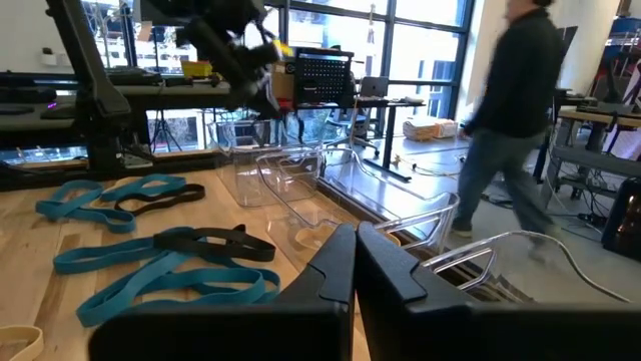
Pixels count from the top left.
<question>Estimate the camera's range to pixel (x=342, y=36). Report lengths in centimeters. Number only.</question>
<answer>417.2</answer>
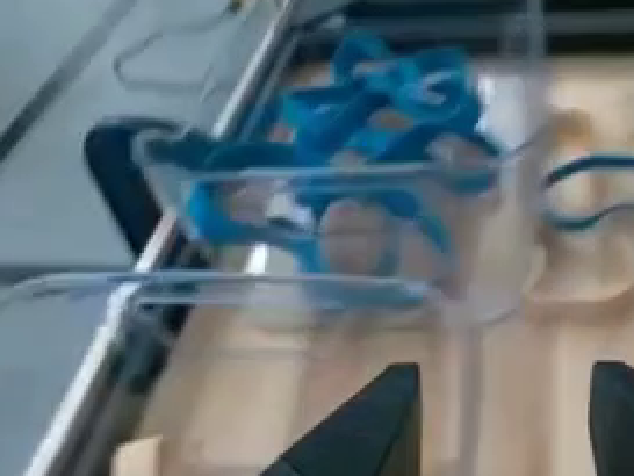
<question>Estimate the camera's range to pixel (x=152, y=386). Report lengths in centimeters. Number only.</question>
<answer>36.5</answer>
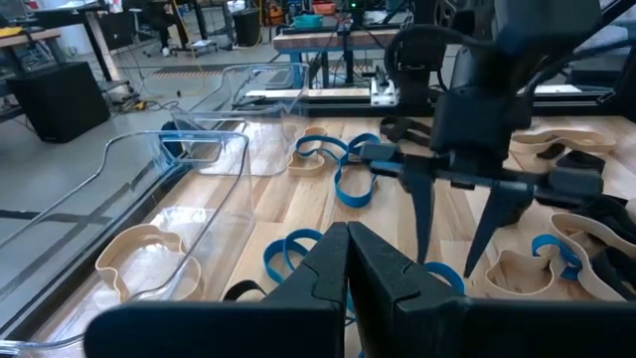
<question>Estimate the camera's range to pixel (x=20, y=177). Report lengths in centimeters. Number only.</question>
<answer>235.8</answer>
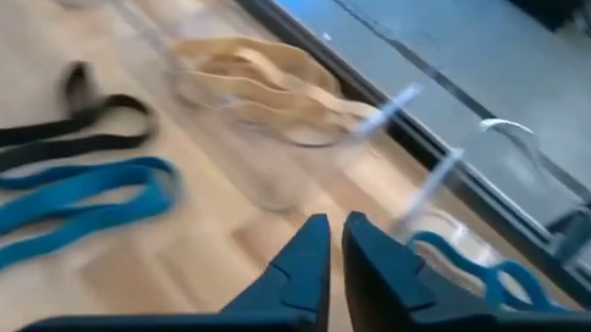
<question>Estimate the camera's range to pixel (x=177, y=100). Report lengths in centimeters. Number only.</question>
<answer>34.7</answer>
